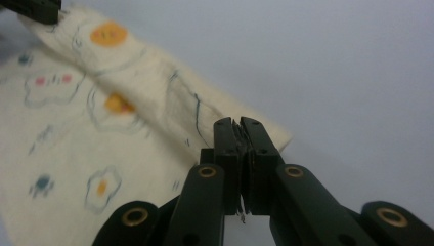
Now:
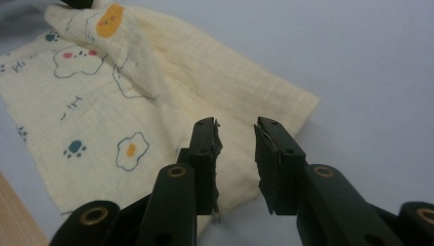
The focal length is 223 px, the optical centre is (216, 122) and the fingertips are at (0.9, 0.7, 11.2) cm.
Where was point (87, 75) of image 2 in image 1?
[60, 103]
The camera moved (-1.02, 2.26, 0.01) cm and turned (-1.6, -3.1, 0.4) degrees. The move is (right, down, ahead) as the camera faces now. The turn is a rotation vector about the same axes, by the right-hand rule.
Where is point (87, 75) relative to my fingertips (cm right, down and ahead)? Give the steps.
Same point in image 1: (60, 103)
Lens distortion: small
With the camera's turn undone = (60, 103) rotated by (1.6, 3.1, -0.4) degrees = (77, 99)
Parallax in y = 99 - 75 = 24 px
Pixels from centre = 99 - 122 = -23 px
Depth = (focal length · move down - pixels from centre · move ahead) / parallax = (223 · 2.26 - (-23) · 0.01) / 24 = (503.98 - (-0.23)) / 24 = 504.21 / 24 = 21.0 cm
Right of the camera ≈ -12.3 cm
Down from the camera ≈ -4.5 cm
From the fingertips = (right, down, depth) - fingertips = (-12.3, -4.5, 21.0) - (0.9, 0.7, 11.2) = (-13.2, -5.2, 9.8) cm
Would the fingertips close on that exact spot? no
